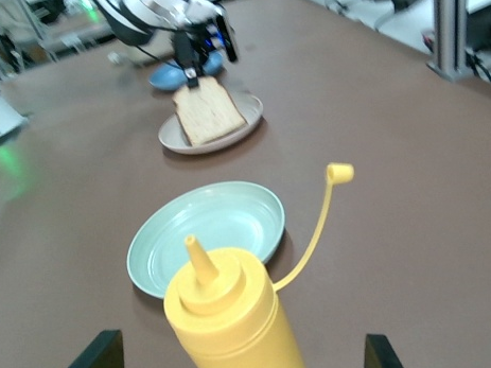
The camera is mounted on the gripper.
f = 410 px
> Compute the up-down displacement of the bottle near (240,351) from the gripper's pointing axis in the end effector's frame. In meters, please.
0.032 m down.
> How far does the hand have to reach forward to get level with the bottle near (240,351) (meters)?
Roughly 0.054 m.
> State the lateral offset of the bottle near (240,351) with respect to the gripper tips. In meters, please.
0.008 m left.
